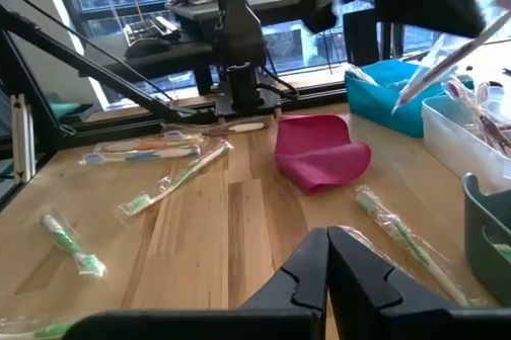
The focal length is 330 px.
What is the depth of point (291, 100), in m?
0.637
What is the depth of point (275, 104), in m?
0.610
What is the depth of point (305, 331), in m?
0.034
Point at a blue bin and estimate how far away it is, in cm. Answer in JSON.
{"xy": [370, 97], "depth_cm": 54.1}
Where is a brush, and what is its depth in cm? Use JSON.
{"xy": [143, 201], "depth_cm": 42.5}
